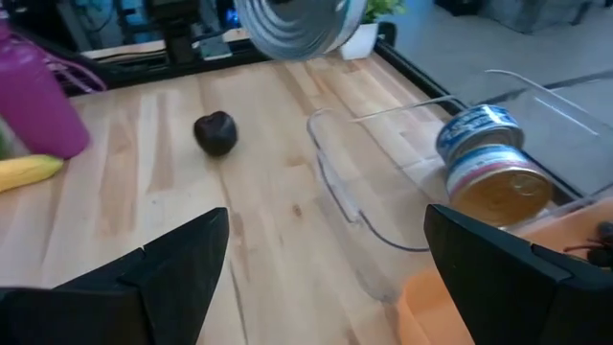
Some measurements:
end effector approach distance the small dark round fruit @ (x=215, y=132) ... 28 cm.
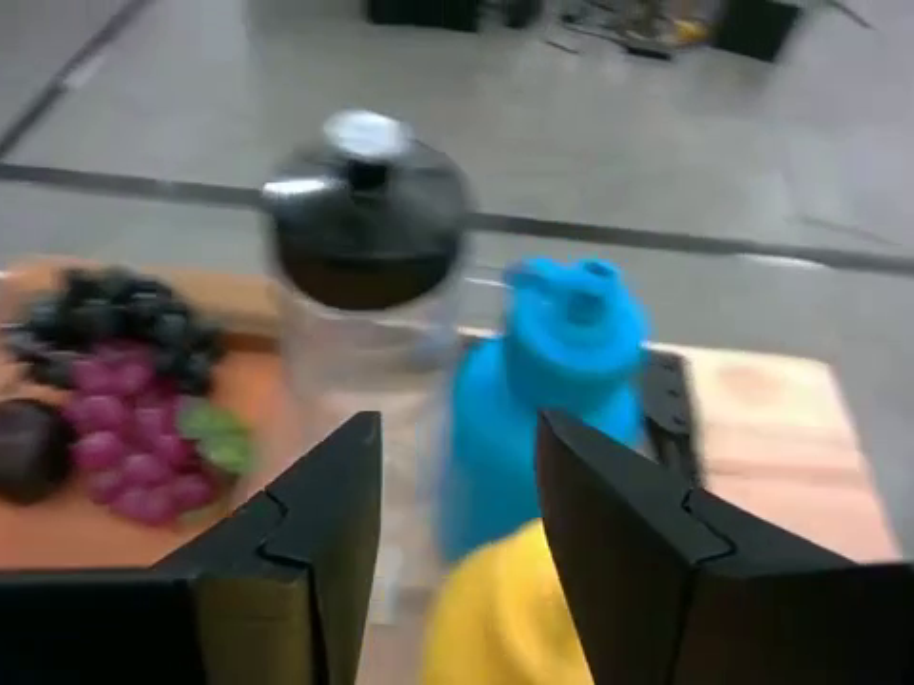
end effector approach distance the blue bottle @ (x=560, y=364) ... 8 cm.
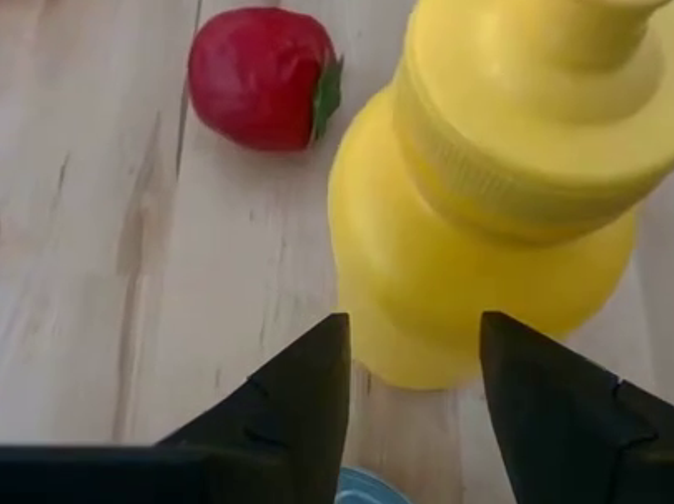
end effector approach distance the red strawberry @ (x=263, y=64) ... 14 cm.
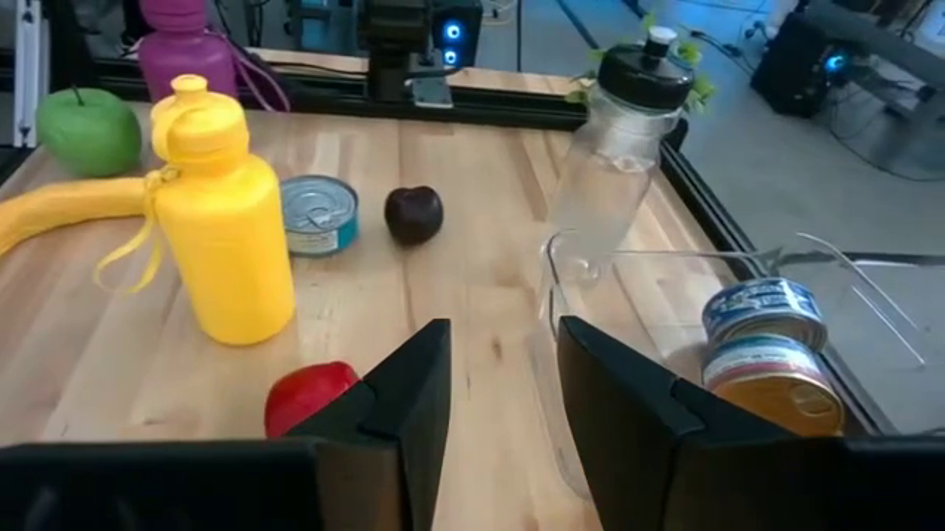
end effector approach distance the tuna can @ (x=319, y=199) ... 34 cm.
